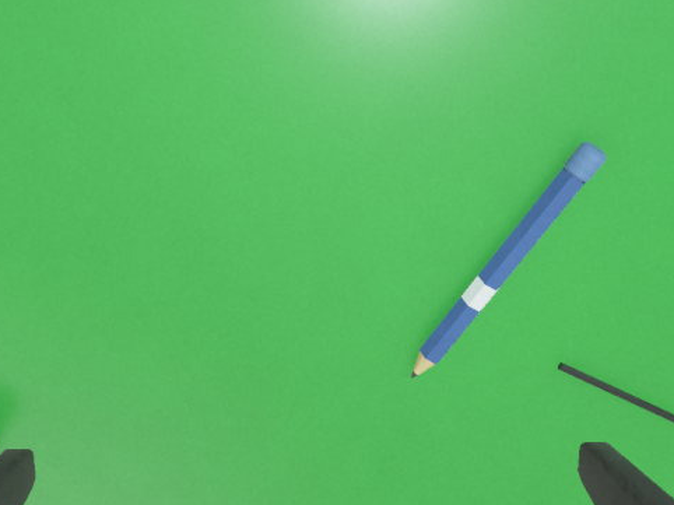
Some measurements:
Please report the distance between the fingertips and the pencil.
Measured from the fingertips, the pencil is 14.6 centimeters away.
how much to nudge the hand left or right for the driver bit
Centering the tool tip on the driver bit calls for a sideways translation of 12.2 centimeters to the right.
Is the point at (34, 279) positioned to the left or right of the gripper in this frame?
The side of the gripper that the point at (34, 279) is on is the left.
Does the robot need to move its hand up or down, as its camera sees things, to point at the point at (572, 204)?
Judging by the wrist camera, the tool tip reaches alignment with the point at (572, 204) by moving up.
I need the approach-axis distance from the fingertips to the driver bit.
In the gripper's forward direction, the gap from the tips to the driver bit measures 14.8 centimeters.
